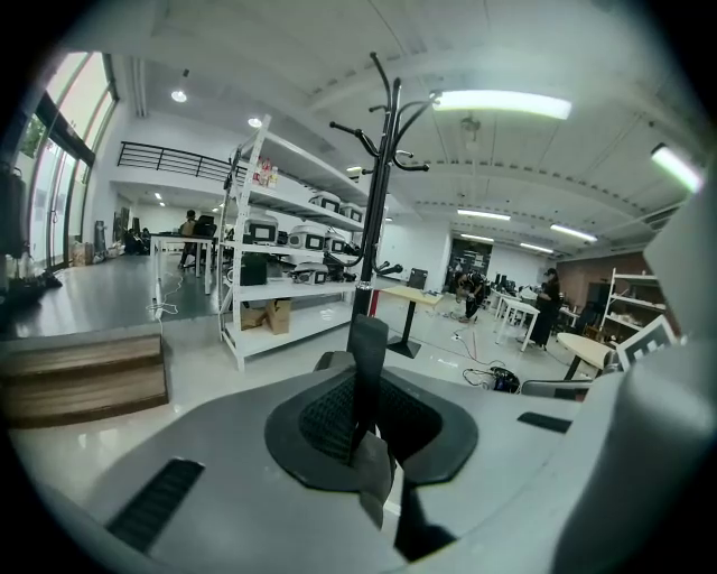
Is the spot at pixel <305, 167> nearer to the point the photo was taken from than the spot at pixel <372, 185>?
No.

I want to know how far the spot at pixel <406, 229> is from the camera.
Around 5.83 meters.

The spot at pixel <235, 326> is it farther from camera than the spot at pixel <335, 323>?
No.

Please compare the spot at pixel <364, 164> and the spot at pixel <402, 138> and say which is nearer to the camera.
The spot at pixel <402, 138>.

